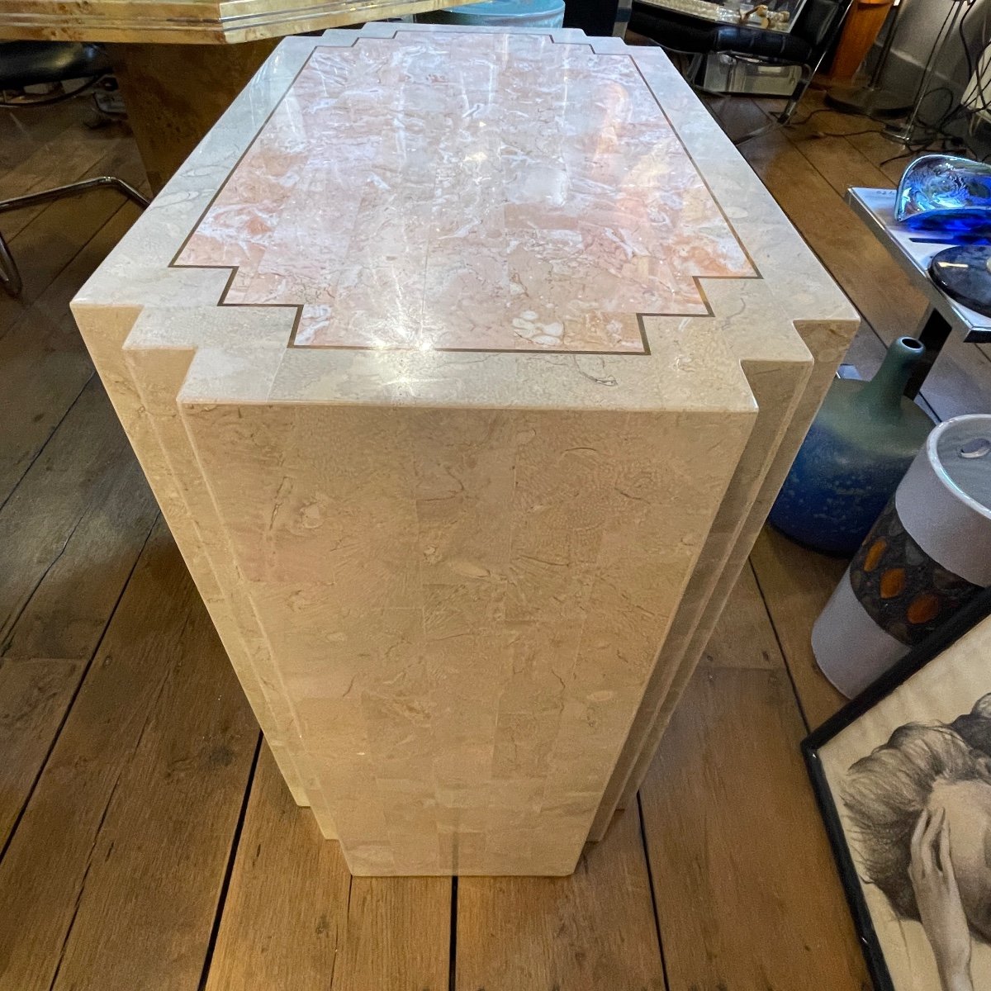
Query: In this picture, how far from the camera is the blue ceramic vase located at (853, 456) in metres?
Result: Roughly 1.73 meters
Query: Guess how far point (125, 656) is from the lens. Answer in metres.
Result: Roughly 1.69 meters
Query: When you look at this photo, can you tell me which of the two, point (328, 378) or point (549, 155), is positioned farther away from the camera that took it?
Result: Point (549, 155)
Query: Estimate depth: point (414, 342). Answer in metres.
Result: Roughly 0.95 meters
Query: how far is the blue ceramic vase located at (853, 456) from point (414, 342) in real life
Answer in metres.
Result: Roughly 1.03 meters
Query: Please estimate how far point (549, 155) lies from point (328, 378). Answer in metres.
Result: Roughly 0.46 meters
